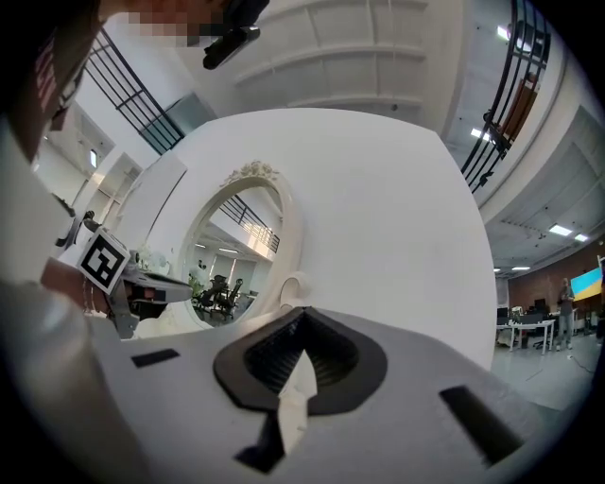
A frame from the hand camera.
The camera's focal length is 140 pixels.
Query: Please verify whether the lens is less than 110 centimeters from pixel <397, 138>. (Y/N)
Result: Y
